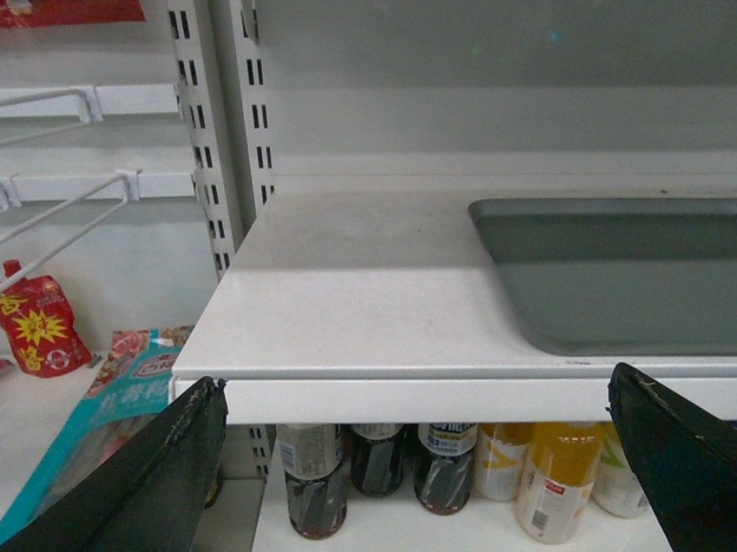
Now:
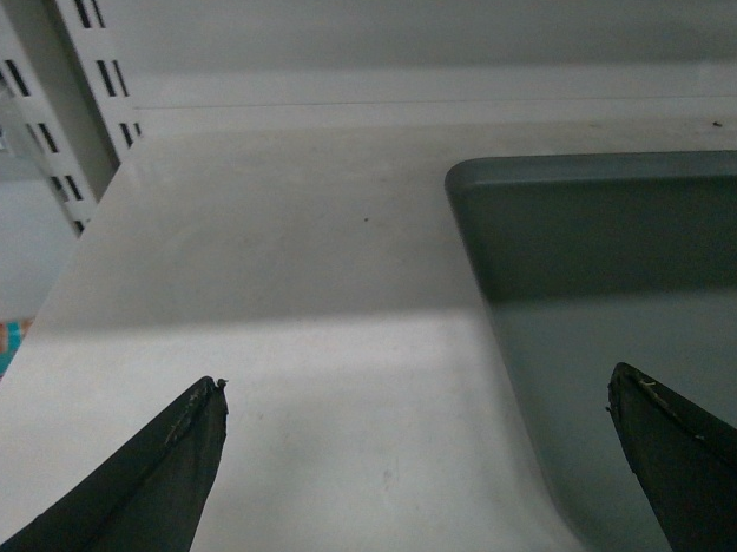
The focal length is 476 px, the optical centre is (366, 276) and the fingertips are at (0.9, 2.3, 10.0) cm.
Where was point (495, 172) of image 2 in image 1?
[502, 207]
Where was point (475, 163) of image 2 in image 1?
[488, 202]
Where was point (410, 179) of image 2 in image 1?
[447, 214]
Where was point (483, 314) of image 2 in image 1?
[489, 267]
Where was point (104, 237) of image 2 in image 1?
[260, 235]
